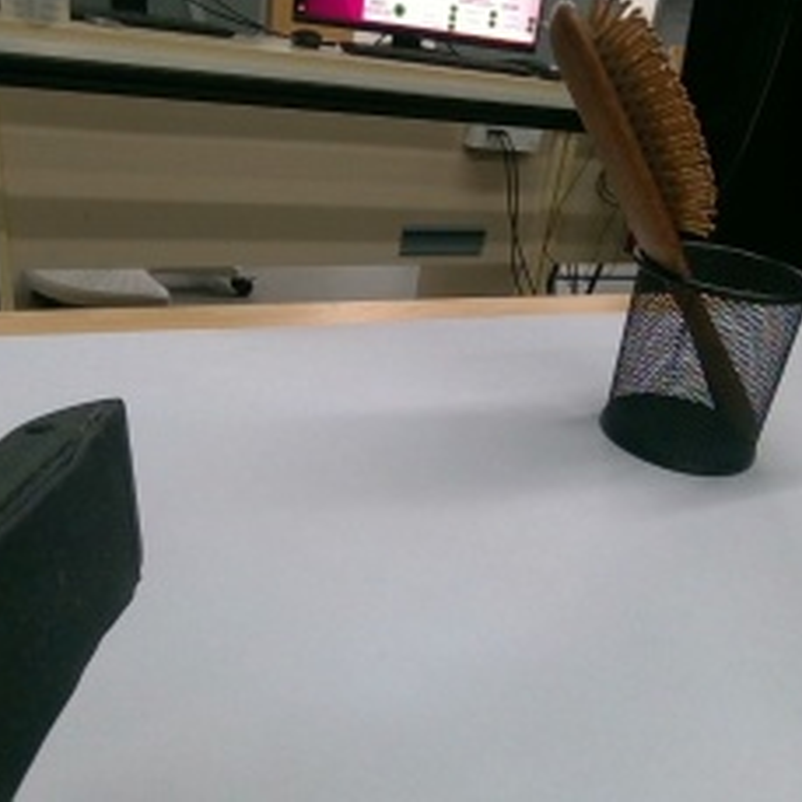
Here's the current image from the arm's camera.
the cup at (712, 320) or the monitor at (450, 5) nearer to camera the cup
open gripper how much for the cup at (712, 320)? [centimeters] roughly 7.7 cm
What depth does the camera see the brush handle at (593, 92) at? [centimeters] roughly 32.3 cm
